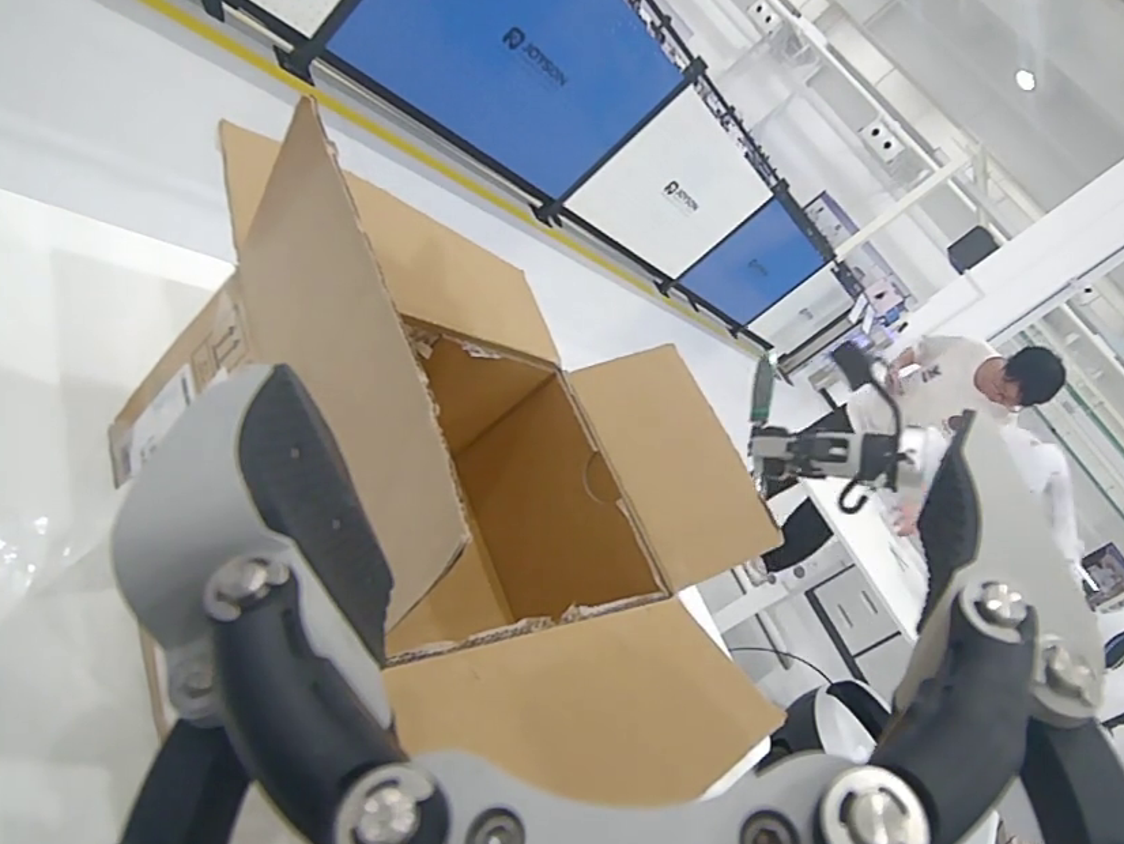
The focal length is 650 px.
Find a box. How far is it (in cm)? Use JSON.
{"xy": [540, 505], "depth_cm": 61.2}
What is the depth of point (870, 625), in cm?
314.2
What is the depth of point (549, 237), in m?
3.63
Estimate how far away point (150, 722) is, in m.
0.33
